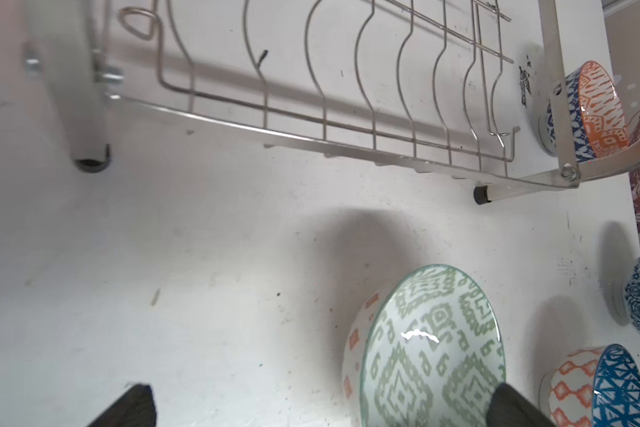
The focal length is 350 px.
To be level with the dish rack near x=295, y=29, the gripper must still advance 19.6 centimeters.
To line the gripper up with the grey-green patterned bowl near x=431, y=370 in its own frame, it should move 8.3 centimeters right and 12.4 centimeters down.
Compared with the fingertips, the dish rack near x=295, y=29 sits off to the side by 1.3 centimeters left.
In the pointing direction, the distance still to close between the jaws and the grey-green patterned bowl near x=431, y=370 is 10.9 centimeters.
